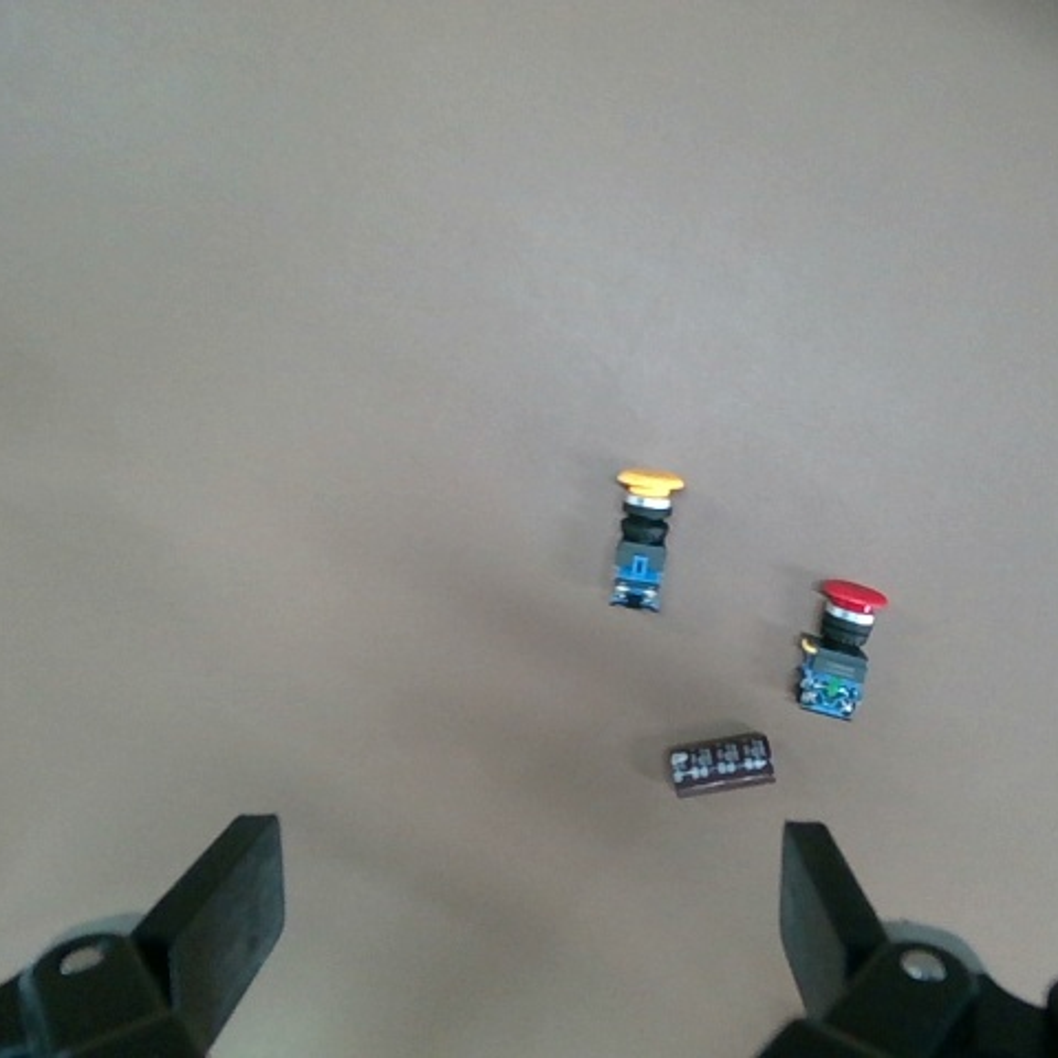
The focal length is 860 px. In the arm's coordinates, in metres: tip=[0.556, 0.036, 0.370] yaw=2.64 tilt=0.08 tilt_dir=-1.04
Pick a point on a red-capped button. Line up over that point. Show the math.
Red-capped button: at (851, 596)
Where the gripper would land: (615, 589)
Gap right in the image: about 0.141 m
Gap up in the image: about -0.006 m
Image right, in the arm's axes = (cos(yaw), sin(yaw)) = (cos(2.64), sin(2.64)) = (-0.877, 0.481)
Image up, in the arm's axes = (-sin(yaw), cos(yaw)) = (-0.481, -0.877)
Move = gap right * image right + gap up * image up = 0.141 * (-0.877, 0.481) + (-0.006) * (-0.481, -0.877) = (-0.121, 0.073) m
Goal = tip + move = (0.556, 0.036) + (-0.121, 0.073) = (0.435, 0.109) m
Length of the move = sqrt((-0.121)^2 + 0.073^2) = 0.141 m
Lined up to begin with (within 0.02 m)? 0.141 >= 0.02, so no
